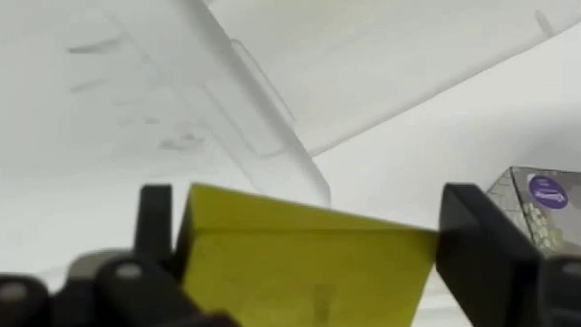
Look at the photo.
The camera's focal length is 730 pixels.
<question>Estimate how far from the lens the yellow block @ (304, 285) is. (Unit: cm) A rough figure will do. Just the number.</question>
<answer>17</answer>
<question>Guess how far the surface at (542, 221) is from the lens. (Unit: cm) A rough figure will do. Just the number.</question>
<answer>57</answer>
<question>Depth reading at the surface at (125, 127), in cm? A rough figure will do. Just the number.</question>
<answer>29</answer>
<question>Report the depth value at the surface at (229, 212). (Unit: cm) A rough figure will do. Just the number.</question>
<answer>16</answer>
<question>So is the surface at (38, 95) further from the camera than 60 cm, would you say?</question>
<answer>Nope</answer>
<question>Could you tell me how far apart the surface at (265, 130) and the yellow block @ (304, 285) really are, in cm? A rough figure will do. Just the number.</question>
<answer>14</answer>
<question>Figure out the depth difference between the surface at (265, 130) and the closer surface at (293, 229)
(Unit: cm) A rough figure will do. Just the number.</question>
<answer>14</answer>
